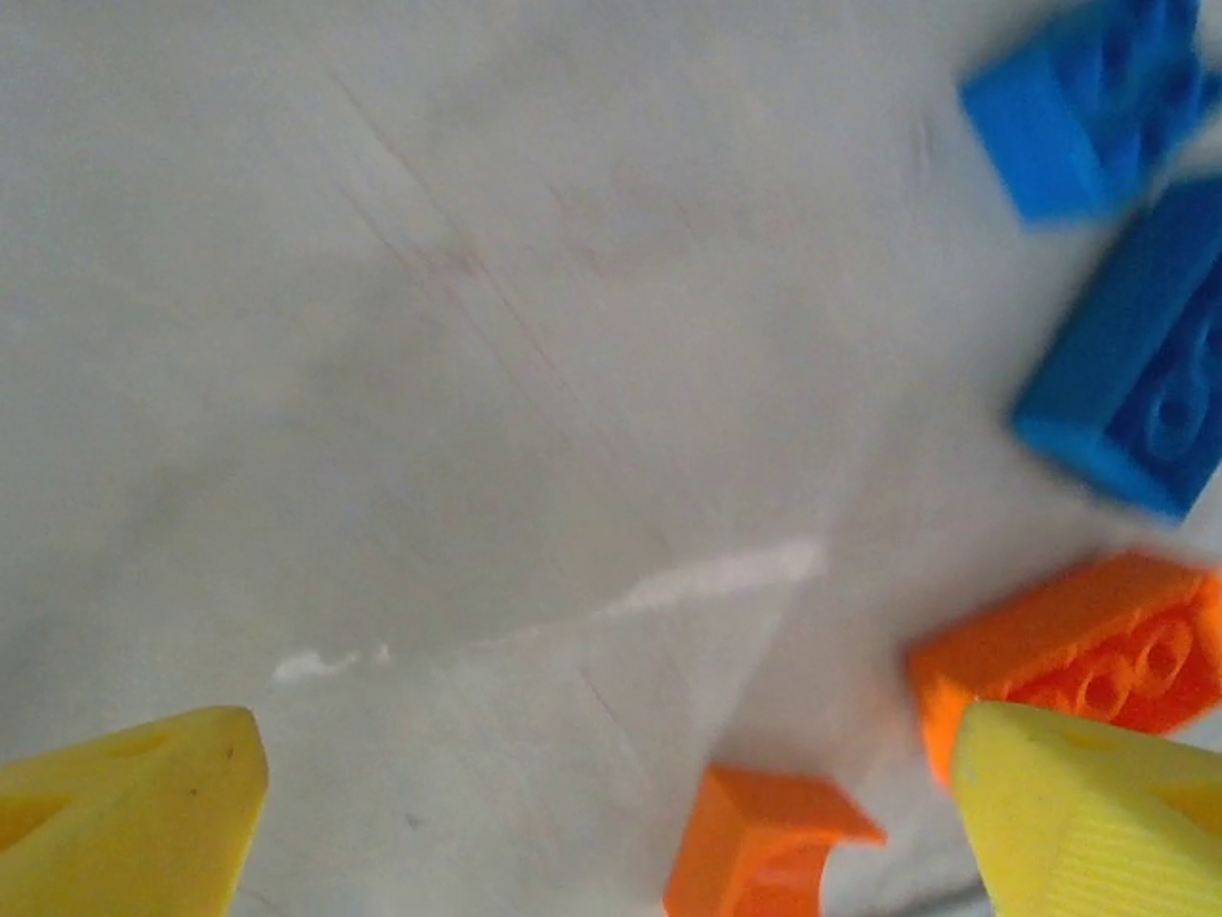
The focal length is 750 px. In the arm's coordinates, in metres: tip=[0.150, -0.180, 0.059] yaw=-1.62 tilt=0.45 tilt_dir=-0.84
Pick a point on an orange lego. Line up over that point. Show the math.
Orange lego: at (760, 835)
Spot straight below the gripper: (525, 628)
Offset right in the picture ≈ 0.039 m
Offset up in the picture ≈ -0.038 m
Picture right, in the arm's axes = (cos(yaw), sin(yaw)) = (cos(-1.62), sin(-1.62)) = (-0.049, -0.999)
Picture up, in the arm's axes = (-sin(yaw), cos(yaw)) = (0.999, -0.049)
Move = offset right × picture right + offset up × picture up = 0.039 × (-0.049, -0.999) + (-0.038) × (0.999, -0.049) = (-0.040, -0.037) m
Goal = tip + move = (0.150, -0.180) + (-0.040, -0.037) = (0.110, -0.217) m
Length of the move = √((-0.040)² + (-0.037)²) = 0.054 m
Lined up already (within 0.02 m)? 0.054 ≥ 0.02, so no
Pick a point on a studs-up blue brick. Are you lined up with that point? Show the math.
Studs-up blue brick: at (1093, 106)
Spot straight below the gripper: (525, 628)
Offset right in the picture ≈ 0.094 m
Offset up in the picture ≈ 0.089 m
Picture right, in the arm's axes = (cos(yaw), sin(yaw)) = (cos(-1.62), sin(-1.62)) = (-0.049, -0.999)
Picture up, in the arm's axes = (-sin(yaw), cos(yaw)) = (0.999, -0.049)
Move = offset right × picture right + offset up × picture up = 0.094 × (-0.049, -0.999) + 0.089 × (0.999, -0.049) = (0.084, -0.098) m
Goal = tip + move = (0.150, -0.180) + (0.084, -0.098) = (0.234, -0.278) m
Length of the move = √(0.084² + (-0.098)²) = 0.129 m
Lined up (within 0.02 m)? 0.129 ≥ 0.02, so no
